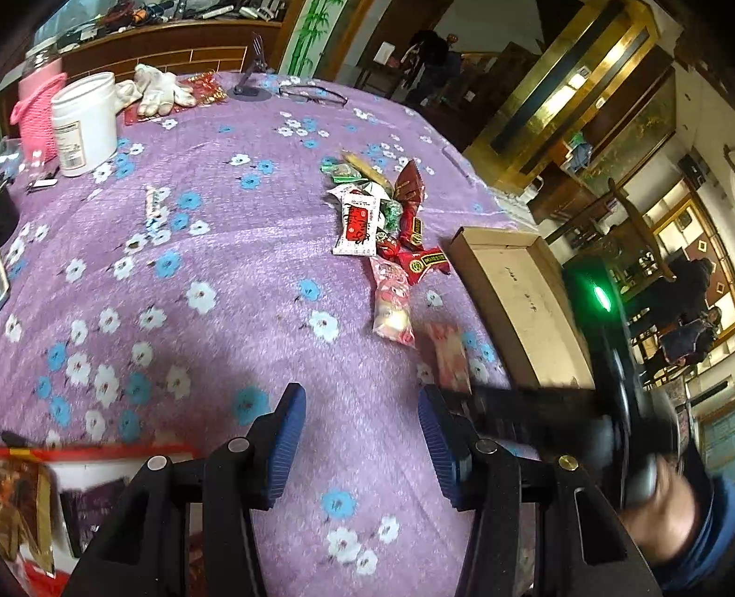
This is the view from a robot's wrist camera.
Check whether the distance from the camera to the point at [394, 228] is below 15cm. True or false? false
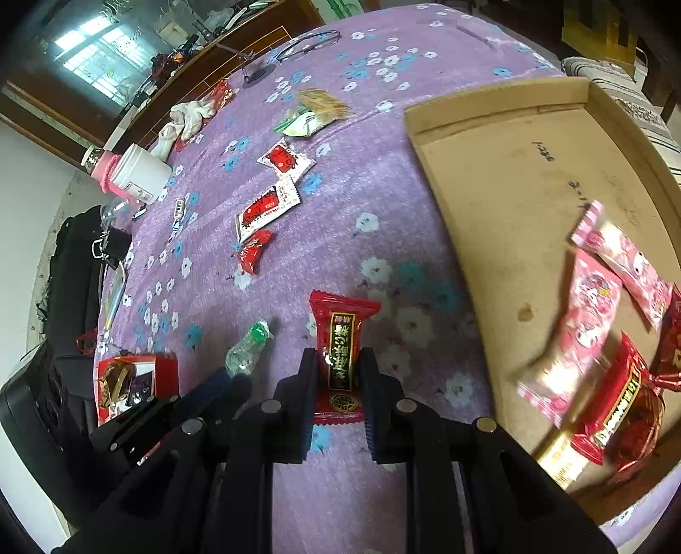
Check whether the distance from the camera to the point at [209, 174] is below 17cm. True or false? false
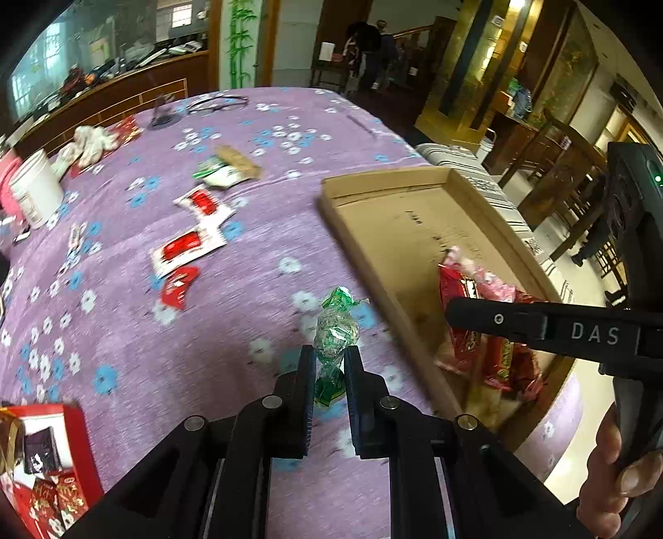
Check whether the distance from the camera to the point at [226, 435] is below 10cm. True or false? true
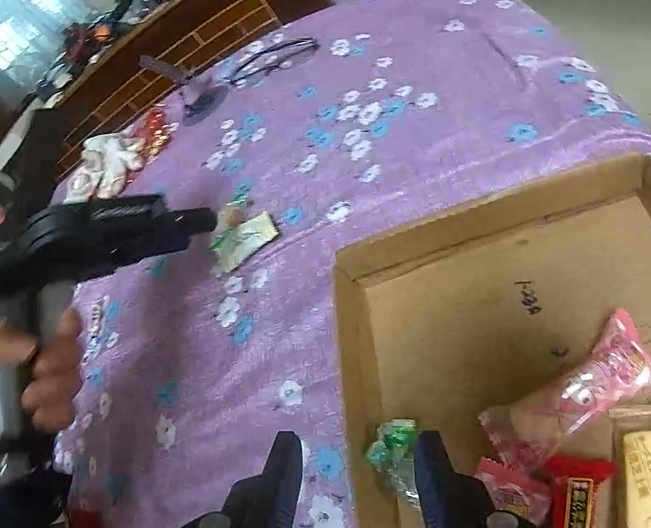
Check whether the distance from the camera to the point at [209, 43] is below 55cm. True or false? false
